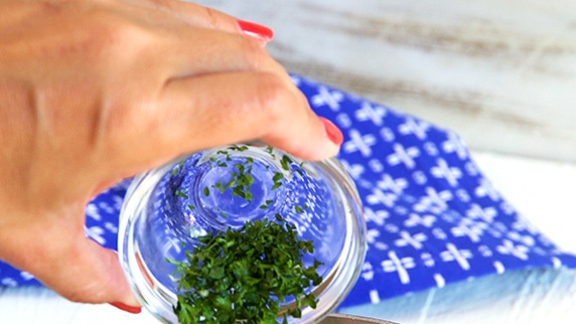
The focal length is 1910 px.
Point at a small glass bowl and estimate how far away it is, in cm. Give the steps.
Pixel: (225, 207)
Edge pixels: (120, 227), (364, 216)
Apparent size = √((364 - 120)² + (227 - 216)²) = 244 px
Actual size ≈ 7.5 cm
Depth = focal length · actual size / apparent size = 1910 · 7.5 / 244 = 58.7 cm
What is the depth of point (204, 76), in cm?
50.5
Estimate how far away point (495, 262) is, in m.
0.789
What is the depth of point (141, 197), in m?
0.565
